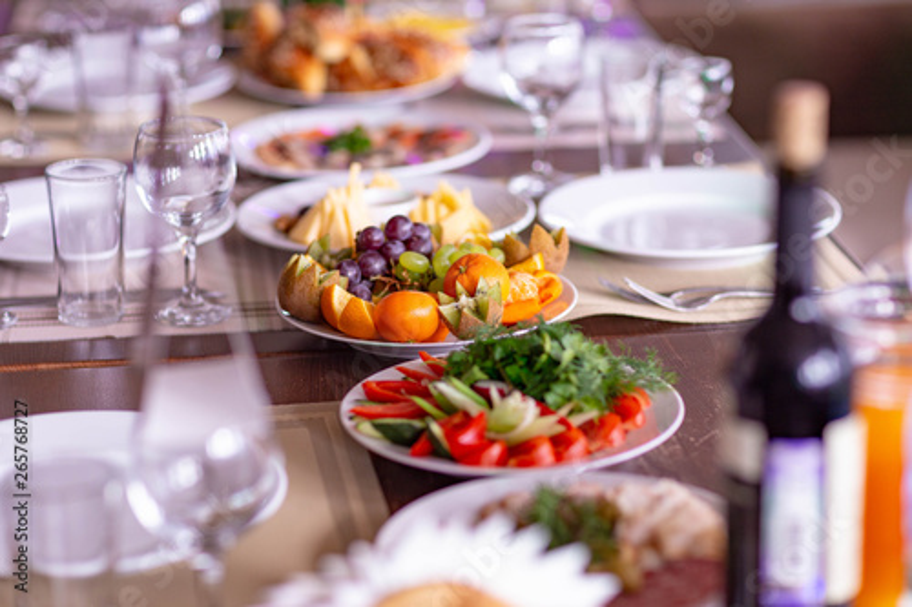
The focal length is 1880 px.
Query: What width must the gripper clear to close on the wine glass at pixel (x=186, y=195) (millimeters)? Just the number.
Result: 72
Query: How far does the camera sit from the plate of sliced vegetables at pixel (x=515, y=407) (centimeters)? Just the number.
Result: 125
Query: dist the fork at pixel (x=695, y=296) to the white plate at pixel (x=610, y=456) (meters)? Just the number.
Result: 0.37
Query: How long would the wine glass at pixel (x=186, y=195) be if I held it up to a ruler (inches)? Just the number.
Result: 7
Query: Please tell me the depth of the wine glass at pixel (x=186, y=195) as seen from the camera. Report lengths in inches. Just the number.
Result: 60
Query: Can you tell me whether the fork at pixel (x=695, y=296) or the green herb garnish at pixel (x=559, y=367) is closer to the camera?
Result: green herb garnish
